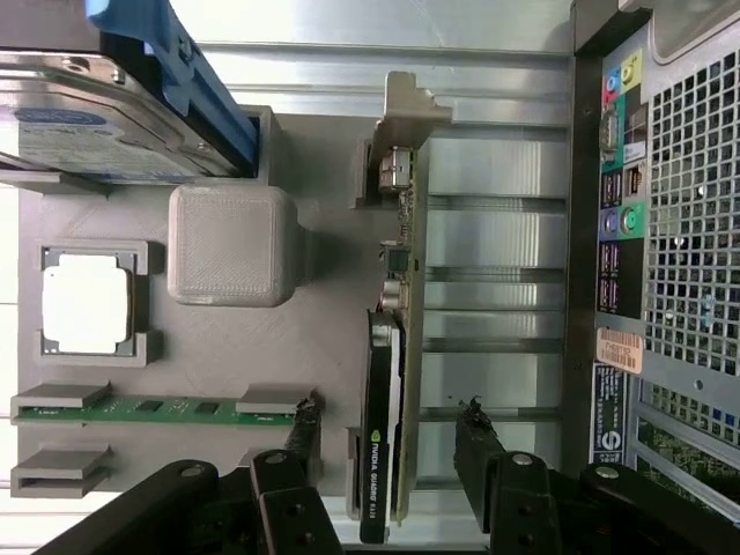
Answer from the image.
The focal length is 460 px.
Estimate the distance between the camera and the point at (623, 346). 21.4 cm
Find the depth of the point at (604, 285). 23.2 cm
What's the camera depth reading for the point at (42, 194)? 23.9 cm
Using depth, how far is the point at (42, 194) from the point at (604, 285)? 29.8 cm
